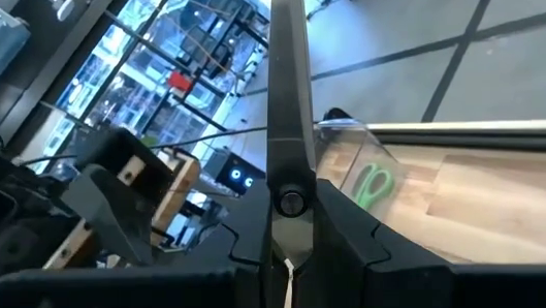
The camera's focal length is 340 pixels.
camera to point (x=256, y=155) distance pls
127.8 inches
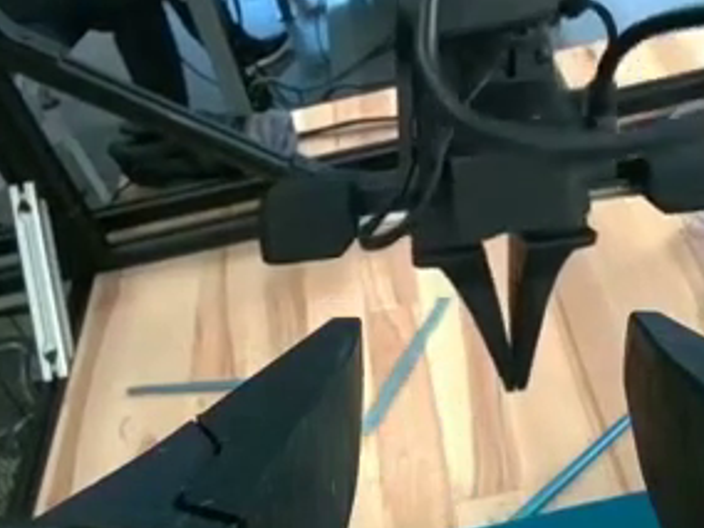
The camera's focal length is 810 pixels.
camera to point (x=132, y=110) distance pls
24.2 inches
